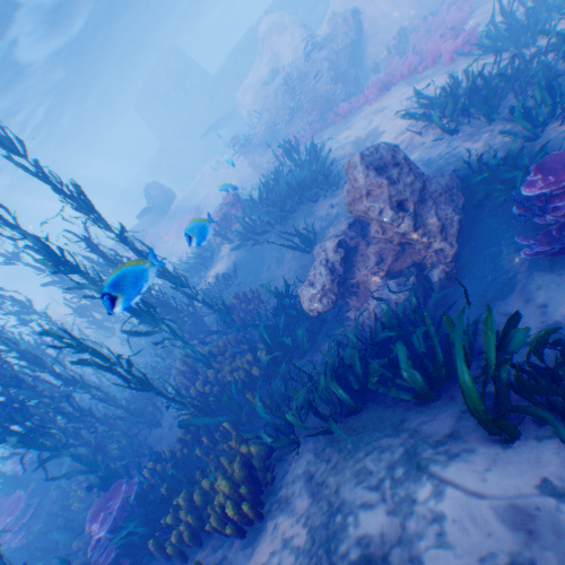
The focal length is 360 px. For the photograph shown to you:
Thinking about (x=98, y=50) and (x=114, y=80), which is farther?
(x=114, y=80)

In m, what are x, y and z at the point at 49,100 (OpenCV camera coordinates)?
(-16.63, -13.03, 26.50)

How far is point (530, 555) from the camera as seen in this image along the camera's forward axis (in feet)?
8.63

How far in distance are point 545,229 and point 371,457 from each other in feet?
14.7

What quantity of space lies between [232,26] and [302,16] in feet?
185

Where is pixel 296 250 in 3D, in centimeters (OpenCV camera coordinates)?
(38, -84, 948)

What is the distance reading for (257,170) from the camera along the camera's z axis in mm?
20572

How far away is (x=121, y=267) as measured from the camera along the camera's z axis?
13.2 feet

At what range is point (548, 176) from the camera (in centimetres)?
518

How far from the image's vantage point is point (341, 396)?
5127 mm

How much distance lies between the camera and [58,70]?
948 inches

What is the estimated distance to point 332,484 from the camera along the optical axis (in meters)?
4.39

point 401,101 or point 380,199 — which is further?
point 401,101

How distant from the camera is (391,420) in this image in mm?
4591

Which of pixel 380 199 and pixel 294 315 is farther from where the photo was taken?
pixel 294 315

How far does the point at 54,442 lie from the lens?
296 inches

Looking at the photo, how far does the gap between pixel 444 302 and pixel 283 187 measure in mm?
6986

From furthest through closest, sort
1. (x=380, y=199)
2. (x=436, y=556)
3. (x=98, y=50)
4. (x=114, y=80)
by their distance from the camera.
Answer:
(x=114, y=80) → (x=98, y=50) → (x=380, y=199) → (x=436, y=556)

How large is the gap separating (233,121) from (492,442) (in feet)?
117

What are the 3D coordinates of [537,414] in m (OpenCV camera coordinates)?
(2.23, 1.15, 3.08)

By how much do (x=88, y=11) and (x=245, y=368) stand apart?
961 inches

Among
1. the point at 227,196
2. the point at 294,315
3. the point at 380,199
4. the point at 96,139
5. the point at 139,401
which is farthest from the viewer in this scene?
the point at 96,139

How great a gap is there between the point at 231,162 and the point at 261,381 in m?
5.58
